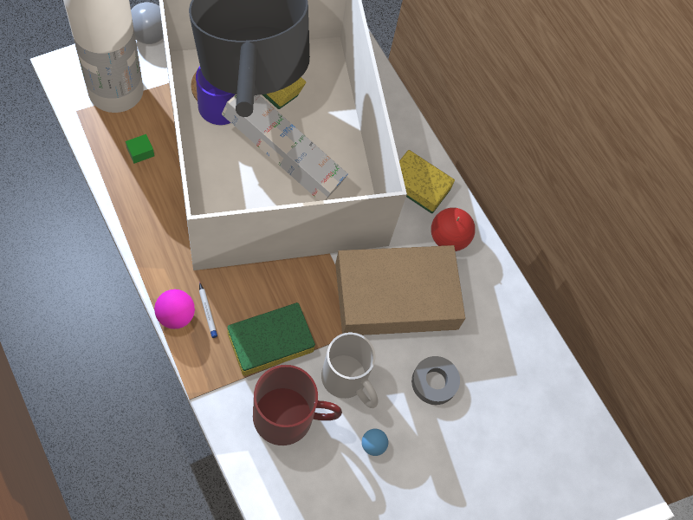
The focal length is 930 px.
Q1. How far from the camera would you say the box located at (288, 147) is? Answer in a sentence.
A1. In this image, the depth of the box located at (288, 147) is roughly 1.37 m.

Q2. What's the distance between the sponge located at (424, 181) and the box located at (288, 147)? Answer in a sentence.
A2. The direct distance between the sponge located at (424, 181) and the box located at (288, 147) works out to 0.23 m.

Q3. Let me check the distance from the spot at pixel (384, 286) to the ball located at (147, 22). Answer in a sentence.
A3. A string stretched from the spot at pixel (384, 286) to the ball located at (147, 22) would measure 0.58 m.

